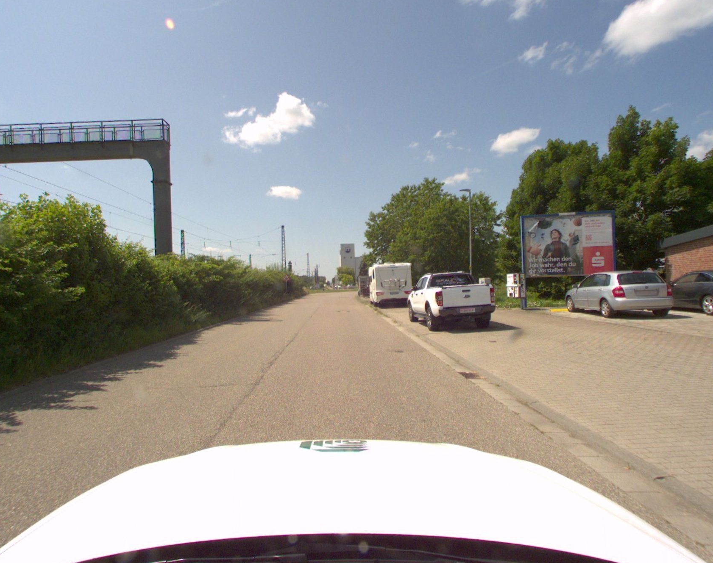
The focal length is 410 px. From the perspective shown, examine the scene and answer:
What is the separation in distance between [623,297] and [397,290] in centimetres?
1396

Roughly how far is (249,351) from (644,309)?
12.4m

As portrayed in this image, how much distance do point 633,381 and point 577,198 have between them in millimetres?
18218

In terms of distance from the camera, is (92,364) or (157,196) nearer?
(92,364)

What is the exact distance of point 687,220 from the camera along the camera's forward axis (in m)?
19.9

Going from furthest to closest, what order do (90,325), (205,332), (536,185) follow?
(536,185) → (205,332) → (90,325)

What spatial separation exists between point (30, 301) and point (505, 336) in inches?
399

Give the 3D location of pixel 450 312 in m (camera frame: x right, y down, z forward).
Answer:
(2.71, 0.91, 12.26)

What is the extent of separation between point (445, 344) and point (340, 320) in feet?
27.5

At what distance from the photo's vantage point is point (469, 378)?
22.1 ft

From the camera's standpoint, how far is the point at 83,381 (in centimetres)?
642

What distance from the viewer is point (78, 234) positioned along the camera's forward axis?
26.7 feet

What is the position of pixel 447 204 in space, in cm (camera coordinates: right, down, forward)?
(686, -579, 3214)

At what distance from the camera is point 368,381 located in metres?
6.56

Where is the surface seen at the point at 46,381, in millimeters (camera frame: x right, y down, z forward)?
(-5000, 1582, 6254)

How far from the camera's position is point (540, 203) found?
26.0 m

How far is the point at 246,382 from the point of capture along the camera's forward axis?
21.4ft

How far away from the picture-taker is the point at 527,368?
280 inches

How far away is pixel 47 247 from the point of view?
747 centimetres

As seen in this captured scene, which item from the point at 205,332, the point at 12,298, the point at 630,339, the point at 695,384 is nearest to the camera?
the point at 695,384

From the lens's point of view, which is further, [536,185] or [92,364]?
[536,185]

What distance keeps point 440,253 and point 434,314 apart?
63.7ft

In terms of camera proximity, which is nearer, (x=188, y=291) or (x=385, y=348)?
(x=385, y=348)
